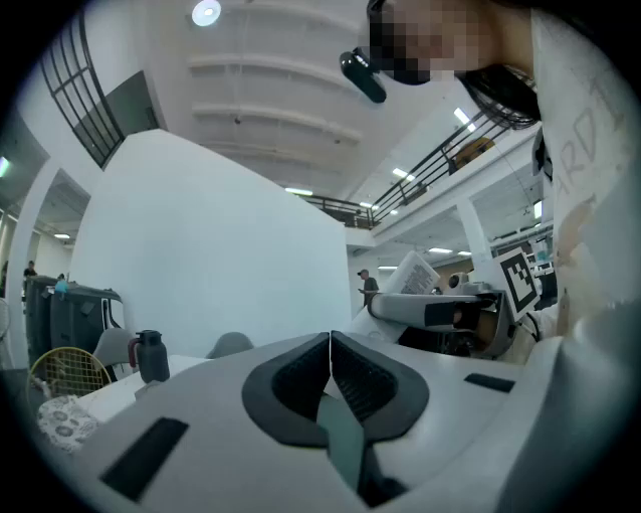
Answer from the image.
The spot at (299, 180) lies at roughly 509.6 cm from the camera.
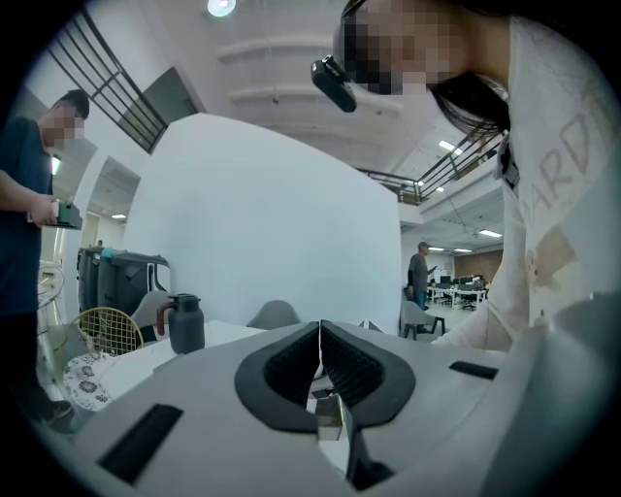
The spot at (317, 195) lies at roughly 147.2 cm from the camera.
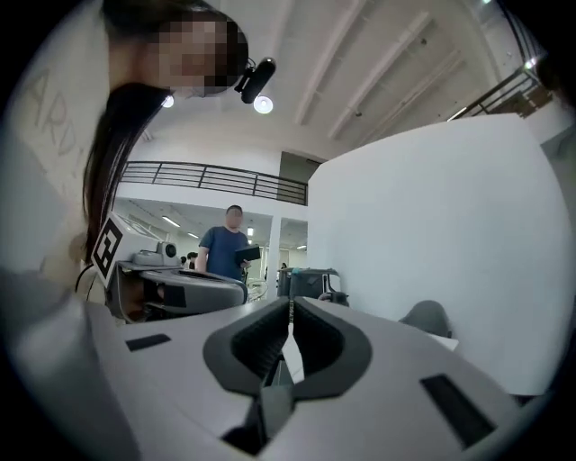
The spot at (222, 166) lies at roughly 332.8 cm from the camera.
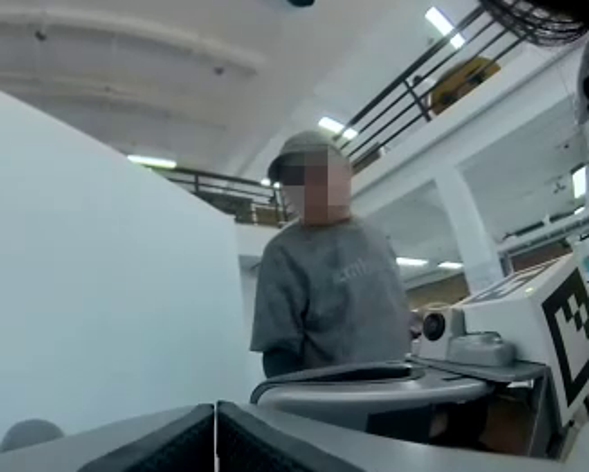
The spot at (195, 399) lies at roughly 134.3 cm from the camera.
